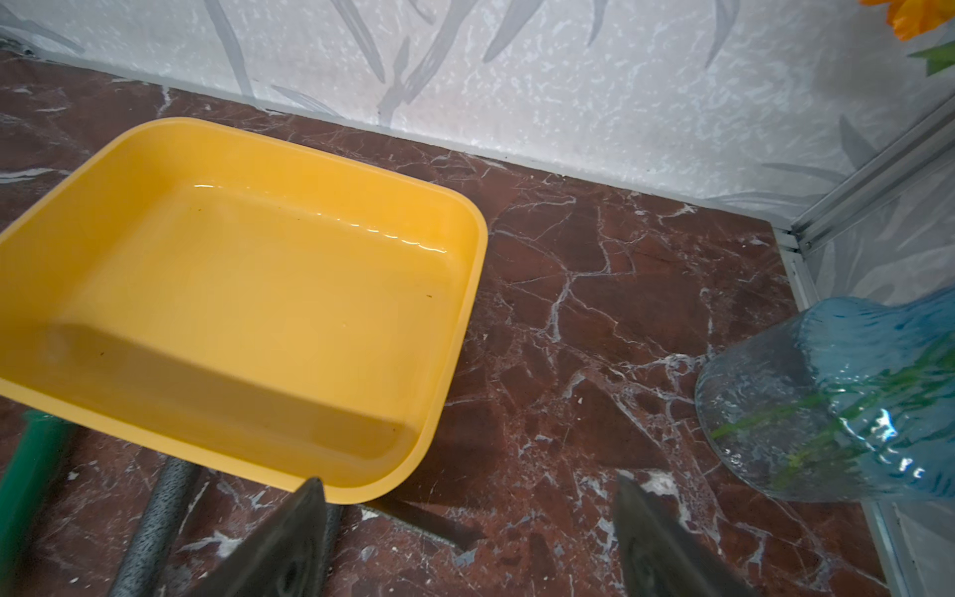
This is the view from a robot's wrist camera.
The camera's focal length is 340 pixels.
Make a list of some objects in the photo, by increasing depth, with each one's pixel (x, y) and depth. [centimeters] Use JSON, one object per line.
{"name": "dark gray rod", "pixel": [144, 558], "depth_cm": 20.2}
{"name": "yellow plastic tray", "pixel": [257, 308], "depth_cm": 31.4}

